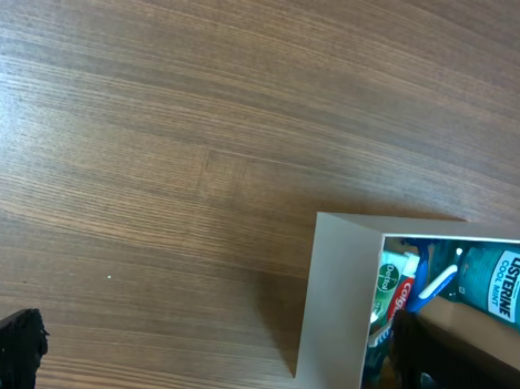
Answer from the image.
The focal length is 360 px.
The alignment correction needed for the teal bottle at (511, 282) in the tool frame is 25.0 centimetres right and 12.3 centimetres down.
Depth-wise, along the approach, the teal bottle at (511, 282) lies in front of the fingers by 17.1 centimetres.
